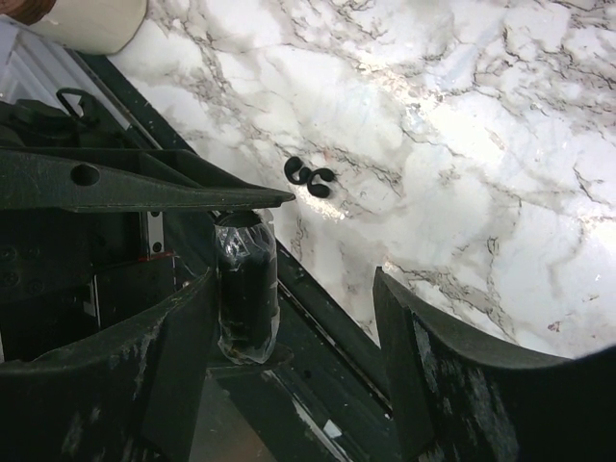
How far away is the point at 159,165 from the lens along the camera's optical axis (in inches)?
6.78

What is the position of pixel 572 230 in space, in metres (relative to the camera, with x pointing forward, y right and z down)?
(0.255, 0.179, -0.002)

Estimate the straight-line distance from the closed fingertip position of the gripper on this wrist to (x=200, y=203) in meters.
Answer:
0.050

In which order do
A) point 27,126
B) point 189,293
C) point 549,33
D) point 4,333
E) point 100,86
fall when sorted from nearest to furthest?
point 189,293 → point 4,333 → point 549,33 → point 27,126 → point 100,86

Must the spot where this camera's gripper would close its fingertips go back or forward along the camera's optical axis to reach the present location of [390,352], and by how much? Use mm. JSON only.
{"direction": "back", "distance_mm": 28}

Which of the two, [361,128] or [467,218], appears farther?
[361,128]

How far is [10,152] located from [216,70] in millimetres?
296

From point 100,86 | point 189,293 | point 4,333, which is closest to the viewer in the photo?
point 189,293

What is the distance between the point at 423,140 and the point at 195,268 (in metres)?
0.263

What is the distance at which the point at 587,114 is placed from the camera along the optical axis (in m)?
0.250

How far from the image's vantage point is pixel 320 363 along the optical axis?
0.343m

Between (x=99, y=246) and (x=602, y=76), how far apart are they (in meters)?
0.323

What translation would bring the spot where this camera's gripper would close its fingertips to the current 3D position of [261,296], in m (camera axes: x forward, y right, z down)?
(0.012, -0.015, 0.008)

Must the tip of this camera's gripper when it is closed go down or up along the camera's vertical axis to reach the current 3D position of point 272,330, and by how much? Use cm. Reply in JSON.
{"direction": "down", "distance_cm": 2.4}

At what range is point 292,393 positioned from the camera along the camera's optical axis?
14.00 inches

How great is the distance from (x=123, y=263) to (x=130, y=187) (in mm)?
63

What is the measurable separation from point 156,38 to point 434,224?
0.371 m

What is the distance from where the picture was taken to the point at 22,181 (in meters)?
0.131

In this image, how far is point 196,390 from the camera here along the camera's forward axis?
0.391 feet

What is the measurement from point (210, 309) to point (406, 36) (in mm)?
274

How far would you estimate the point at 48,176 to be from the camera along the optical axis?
13.5 centimetres

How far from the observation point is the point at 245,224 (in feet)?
0.509

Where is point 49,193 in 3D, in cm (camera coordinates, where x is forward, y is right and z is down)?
(13.6, -9.5, -1.4)

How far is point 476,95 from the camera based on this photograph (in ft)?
0.919

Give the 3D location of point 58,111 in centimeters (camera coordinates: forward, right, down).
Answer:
(36.7, -24.8, -12.0)

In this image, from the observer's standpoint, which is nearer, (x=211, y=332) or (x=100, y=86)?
(x=211, y=332)

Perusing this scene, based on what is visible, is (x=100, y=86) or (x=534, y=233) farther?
(x=100, y=86)
